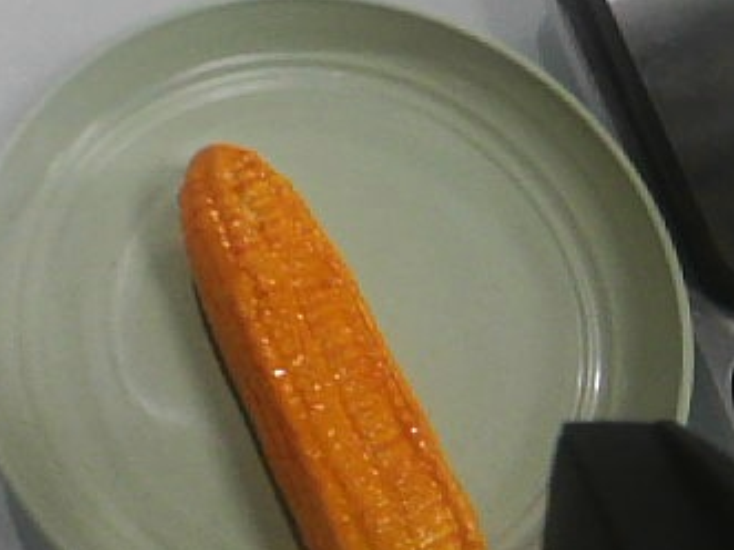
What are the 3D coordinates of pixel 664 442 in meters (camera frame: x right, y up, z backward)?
(0.027, -0.015, -0.104)

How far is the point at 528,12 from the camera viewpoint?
1.264 feet

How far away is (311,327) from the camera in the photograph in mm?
275

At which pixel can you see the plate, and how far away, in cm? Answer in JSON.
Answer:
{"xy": [83, 415], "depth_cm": 28.5}

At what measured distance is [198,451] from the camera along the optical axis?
0.955ft

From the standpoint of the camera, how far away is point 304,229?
0.936ft

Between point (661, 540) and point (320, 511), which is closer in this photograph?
point (661, 540)

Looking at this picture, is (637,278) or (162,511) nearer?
(162,511)

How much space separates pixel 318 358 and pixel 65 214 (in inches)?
3.49

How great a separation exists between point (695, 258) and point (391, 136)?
96 millimetres

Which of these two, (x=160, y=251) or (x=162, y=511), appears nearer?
(x=162, y=511)

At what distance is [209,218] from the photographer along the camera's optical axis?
288mm

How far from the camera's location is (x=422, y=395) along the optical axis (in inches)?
12.31

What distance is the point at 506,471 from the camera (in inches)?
12.10

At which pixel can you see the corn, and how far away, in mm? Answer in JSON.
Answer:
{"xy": [324, 380], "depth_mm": 270}

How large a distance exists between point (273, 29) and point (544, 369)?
0.13 meters

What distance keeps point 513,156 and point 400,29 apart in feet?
0.17

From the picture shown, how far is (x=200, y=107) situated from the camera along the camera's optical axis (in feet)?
1.08

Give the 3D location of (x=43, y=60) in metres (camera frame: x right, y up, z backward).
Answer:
(-0.103, 0.068, -0.337)
